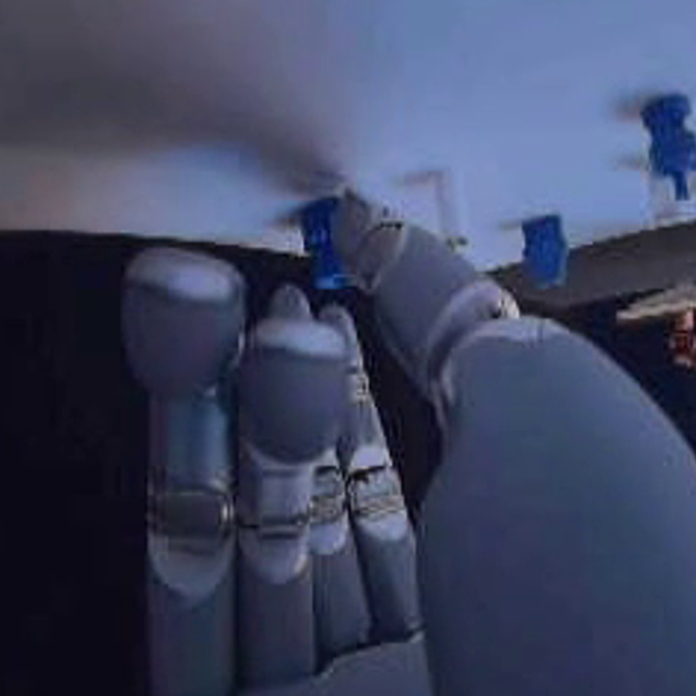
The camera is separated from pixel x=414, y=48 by 7 centimeters.
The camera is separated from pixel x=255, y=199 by 12 centimeters.
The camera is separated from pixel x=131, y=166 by 9 centimeters.
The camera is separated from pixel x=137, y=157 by 8 centimeters.
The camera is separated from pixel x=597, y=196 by 14 centimeters.
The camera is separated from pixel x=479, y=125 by 9 centimeters.
